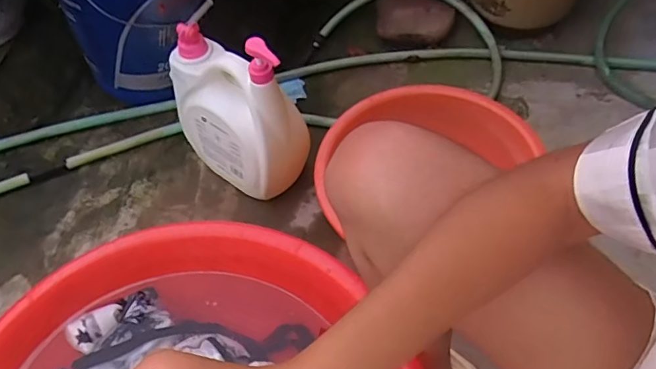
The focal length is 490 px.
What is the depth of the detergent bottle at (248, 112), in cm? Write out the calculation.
Endpoints: (196, 24), (271, 199)
True size ≈ 32.4 cm
Size in pixels = √((271 − 196)² + (199 − 24)²) = 190 px
Distance = focal length × true size ÷ size in pixels = 490 × 32.4 ÷ 190 = 83.6 cm
